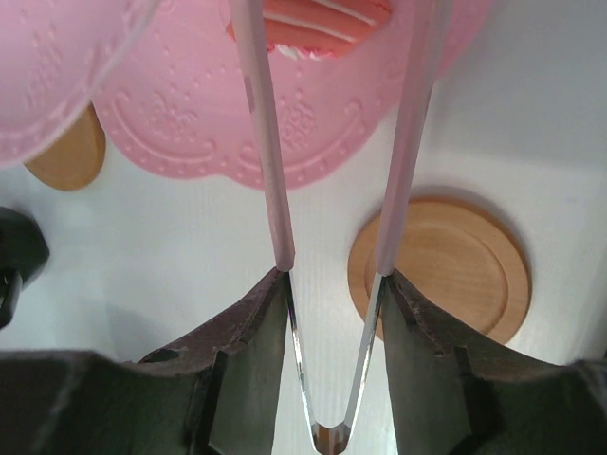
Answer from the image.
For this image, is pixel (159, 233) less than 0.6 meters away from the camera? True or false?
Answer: True.
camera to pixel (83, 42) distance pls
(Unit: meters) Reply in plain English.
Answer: In this image, the depth of pixel (83, 42) is roughly 0.102 meters.
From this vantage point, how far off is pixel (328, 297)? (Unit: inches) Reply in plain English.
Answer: Relative to the camera, pixel (328, 297) sits at a depth of 9.2 inches.
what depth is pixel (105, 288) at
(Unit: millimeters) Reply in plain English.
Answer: Pixel (105, 288) appears at a camera distance of 326 millimeters.
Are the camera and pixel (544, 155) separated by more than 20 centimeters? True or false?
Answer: False.
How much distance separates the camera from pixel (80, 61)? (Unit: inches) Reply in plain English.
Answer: From where the picture was taken, pixel (80, 61) is about 4.0 inches away.
